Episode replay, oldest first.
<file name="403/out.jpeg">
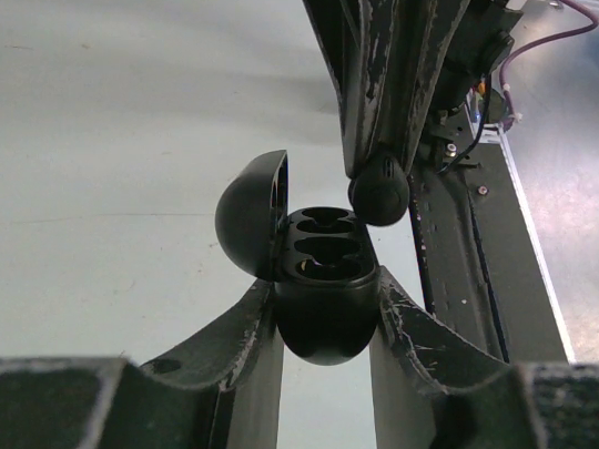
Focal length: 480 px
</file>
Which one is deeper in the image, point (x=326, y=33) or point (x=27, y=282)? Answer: Point (x=27, y=282)
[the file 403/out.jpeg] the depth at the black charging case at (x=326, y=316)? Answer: 10.1 cm
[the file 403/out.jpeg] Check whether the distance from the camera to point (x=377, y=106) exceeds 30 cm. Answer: No
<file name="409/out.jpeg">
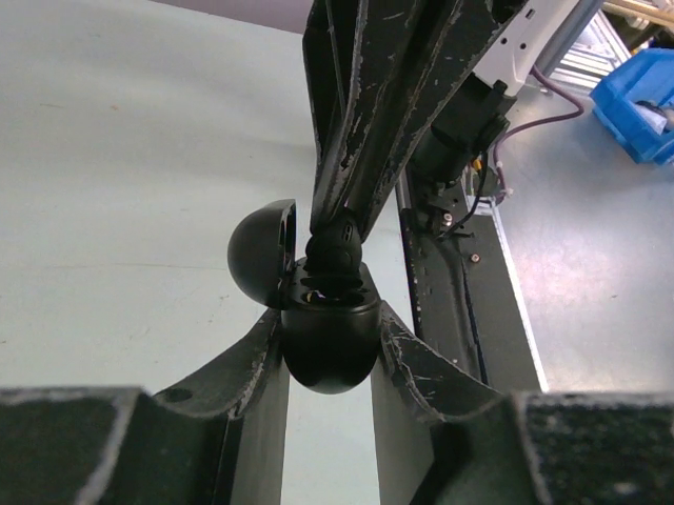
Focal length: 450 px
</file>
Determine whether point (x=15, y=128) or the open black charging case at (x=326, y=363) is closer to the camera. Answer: The open black charging case at (x=326, y=363)
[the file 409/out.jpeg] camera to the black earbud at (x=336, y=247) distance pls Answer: 12.9 cm
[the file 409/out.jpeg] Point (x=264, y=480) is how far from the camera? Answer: 7.7 cm
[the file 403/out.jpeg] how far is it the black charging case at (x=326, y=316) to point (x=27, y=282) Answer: 34.5 cm
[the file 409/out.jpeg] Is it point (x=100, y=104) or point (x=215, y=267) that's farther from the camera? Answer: Point (x=100, y=104)
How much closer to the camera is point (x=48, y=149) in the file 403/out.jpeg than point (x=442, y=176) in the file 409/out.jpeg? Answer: 10.3 cm
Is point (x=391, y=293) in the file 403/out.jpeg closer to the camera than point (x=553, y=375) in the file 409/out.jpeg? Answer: Yes
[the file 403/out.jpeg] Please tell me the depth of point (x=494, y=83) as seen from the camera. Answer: 58.3 cm
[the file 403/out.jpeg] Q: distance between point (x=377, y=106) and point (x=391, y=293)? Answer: 4.9 cm
